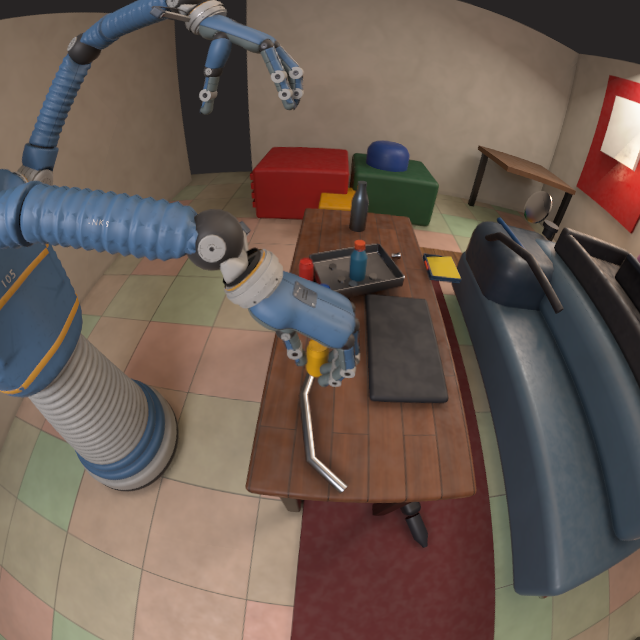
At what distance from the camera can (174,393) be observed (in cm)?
151.6

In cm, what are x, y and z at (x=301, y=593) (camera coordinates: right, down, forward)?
(-7.6, 112.5, 86.2)

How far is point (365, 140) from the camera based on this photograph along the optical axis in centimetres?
323.5

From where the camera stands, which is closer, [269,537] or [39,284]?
[39,284]

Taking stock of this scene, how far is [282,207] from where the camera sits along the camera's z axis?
2748mm

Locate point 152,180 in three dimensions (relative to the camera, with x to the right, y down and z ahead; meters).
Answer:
(-1.914, -1.594, 2.784)

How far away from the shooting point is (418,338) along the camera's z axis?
779 millimetres

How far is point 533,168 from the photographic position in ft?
8.553

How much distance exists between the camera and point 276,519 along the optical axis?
1.108 meters

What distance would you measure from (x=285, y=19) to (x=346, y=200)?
7.957 feet

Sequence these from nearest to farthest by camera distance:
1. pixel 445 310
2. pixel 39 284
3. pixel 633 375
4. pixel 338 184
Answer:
pixel 39 284 → pixel 633 375 → pixel 445 310 → pixel 338 184

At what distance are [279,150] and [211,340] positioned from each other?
2.315 metres

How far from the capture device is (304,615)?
79.0 cm

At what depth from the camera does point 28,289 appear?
0.555 metres

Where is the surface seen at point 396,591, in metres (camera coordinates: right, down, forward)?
(0.323, 1.146, 0.861)

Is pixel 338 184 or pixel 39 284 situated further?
pixel 338 184

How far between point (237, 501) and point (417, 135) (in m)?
4.016

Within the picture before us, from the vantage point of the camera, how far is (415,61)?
2399mm

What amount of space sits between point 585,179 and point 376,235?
135.94 inches

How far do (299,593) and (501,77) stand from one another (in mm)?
4903

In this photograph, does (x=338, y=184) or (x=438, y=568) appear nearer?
(x=438, y=568)

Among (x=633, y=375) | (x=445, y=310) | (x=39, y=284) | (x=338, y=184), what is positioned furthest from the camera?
(x=338, y=184)

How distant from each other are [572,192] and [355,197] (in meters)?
3.228
